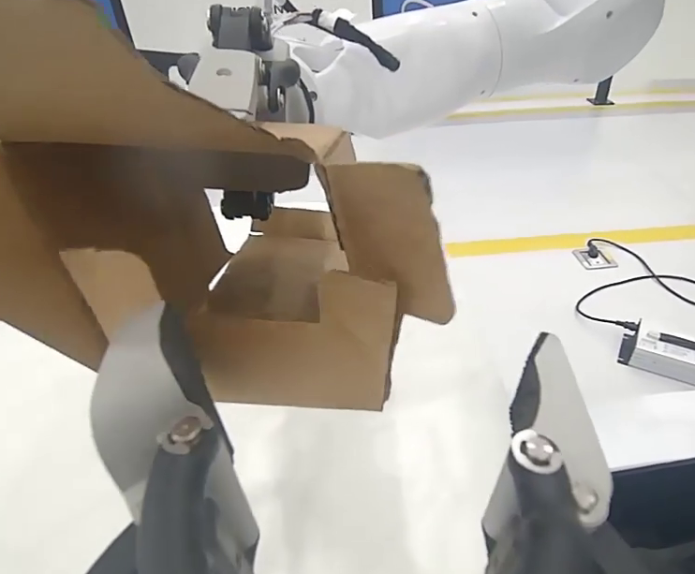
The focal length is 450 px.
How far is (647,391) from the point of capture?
1077 millimetres

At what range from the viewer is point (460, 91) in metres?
0.376

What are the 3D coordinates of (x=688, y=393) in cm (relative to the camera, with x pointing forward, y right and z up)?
(66.6, 54.9, -16.8)

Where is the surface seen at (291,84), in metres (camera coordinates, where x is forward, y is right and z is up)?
(0.203, -0.024, 0.087)

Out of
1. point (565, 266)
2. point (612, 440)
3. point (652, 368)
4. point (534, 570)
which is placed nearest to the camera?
point (534, 570)

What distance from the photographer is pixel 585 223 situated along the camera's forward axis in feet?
5.912

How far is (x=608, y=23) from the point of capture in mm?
364

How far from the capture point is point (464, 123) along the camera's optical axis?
2.938 m

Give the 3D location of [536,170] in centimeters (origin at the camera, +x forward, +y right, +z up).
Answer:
(226.5, 94.7, 58.3)

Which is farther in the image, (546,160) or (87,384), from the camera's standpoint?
(546,160)

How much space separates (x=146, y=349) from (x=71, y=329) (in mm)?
50

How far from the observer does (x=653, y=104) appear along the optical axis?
118.97 inches

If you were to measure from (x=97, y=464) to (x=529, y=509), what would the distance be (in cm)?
35.8

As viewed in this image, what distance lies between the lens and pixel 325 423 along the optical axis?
357mm

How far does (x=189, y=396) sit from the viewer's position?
9.5 cm

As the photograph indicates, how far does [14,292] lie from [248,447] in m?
0.253

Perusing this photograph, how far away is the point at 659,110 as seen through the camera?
2.916 metres

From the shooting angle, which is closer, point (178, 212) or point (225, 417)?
point (178, 212)

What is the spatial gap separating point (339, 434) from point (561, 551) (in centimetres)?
29.6

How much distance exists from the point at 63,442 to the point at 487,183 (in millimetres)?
2121

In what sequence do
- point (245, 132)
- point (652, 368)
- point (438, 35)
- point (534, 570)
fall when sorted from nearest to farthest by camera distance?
point (534, 570)
point (245, 132)
point (438, 35)
point (652, 368)

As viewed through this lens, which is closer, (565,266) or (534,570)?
(534,570)

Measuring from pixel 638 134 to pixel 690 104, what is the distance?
814 millimetres
